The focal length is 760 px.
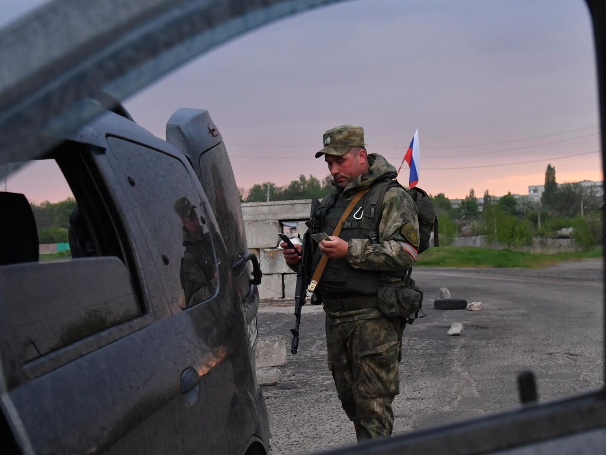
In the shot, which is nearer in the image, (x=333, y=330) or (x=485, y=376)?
(x=333, y=330)

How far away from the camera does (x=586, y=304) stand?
11310 millimetres

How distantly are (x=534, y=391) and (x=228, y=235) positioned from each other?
130 inches

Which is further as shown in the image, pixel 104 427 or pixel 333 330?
pixel 333 330

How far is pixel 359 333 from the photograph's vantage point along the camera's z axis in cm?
409

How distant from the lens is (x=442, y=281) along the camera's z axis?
670 inches

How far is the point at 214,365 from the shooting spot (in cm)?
208

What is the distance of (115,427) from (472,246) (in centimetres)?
3366

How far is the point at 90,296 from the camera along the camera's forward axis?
1.75m

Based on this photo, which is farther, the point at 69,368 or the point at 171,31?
the point at 69,368

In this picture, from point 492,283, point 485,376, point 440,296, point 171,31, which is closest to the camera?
point 171,31

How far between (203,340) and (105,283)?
39 cm

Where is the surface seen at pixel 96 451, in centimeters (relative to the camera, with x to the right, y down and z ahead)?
(-39, 42, 142)

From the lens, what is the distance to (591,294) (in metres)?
12.7

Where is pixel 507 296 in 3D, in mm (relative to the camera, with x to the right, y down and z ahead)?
(3456, 1175, 12795)

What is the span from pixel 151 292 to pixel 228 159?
290 cm

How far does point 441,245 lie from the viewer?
123 ft

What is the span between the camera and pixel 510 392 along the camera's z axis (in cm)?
565

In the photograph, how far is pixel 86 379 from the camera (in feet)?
5.02

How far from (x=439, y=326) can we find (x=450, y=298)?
2.48 metres

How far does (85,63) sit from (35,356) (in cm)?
86

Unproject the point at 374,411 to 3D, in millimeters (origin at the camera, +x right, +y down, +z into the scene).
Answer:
(374, 961, 3954)

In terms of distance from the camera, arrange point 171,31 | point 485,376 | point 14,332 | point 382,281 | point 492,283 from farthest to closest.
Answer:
point 492,283, point 485,376, point 382,281, point 14,332, point 171,31
